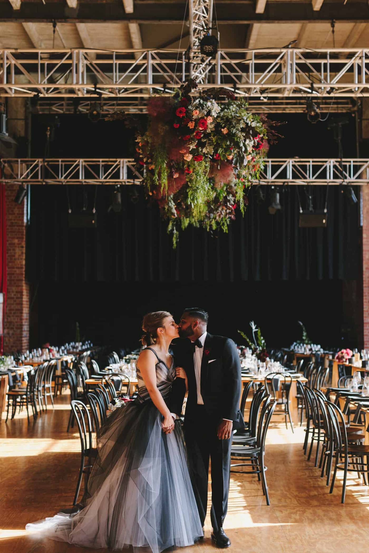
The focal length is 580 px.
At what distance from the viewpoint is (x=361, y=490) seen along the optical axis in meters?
5.57

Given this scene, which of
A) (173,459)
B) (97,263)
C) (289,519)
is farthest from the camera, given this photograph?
(97,263)

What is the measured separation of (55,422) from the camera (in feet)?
29.6

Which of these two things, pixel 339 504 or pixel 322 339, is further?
pixel 322 339

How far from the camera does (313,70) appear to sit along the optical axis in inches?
348

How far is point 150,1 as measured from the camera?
9.26 metres

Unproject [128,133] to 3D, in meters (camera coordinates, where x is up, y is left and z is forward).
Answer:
(3.83, 1.50, 15.38)

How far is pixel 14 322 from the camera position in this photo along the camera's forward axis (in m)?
14.9

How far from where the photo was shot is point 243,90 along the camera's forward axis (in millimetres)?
13664

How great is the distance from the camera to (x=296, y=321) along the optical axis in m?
17.5

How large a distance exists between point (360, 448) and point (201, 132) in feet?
10.8

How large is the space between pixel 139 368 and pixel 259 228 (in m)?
11.8

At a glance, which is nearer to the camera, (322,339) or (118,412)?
(118,412)

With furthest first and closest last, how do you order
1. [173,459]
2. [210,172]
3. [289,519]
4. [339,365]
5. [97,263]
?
1. [97,263]
2. [339,365]
3. [210,172]
4. [289,519]
5. [173,459]

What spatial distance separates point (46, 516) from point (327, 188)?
10851mm

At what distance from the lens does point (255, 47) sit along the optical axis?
11.5 meters

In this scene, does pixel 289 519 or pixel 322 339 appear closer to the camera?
pixel 289 519

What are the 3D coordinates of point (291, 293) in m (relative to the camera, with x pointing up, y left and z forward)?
(-0.51, -3.25, 17.53)

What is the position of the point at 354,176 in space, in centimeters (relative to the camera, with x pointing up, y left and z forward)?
(225, -383, 1301)

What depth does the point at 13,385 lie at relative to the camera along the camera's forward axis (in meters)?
10.6

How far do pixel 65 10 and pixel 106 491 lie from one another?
302 inches

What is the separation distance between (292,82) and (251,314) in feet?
32.8

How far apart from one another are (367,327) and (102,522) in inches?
477
